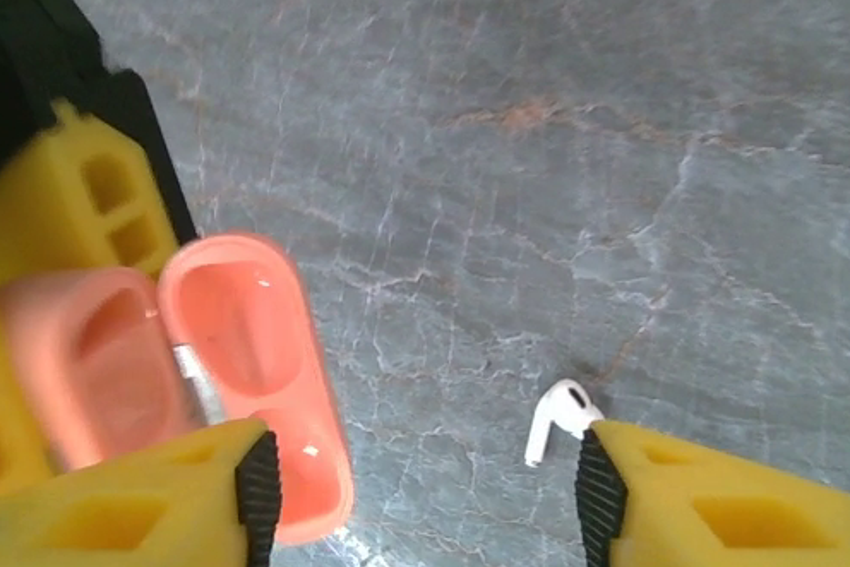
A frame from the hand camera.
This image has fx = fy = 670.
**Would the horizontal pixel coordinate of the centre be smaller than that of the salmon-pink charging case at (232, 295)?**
No.

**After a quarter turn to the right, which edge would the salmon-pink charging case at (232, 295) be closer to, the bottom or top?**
Top.

